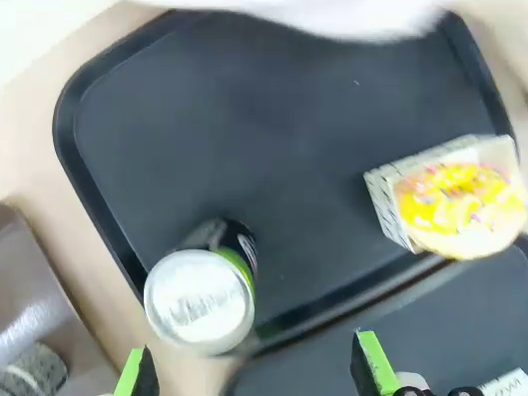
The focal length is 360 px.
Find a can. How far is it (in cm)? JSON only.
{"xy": [200, 287], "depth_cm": 16.5}
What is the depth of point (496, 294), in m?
0.27
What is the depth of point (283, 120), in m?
0.25
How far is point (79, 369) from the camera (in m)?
0.32
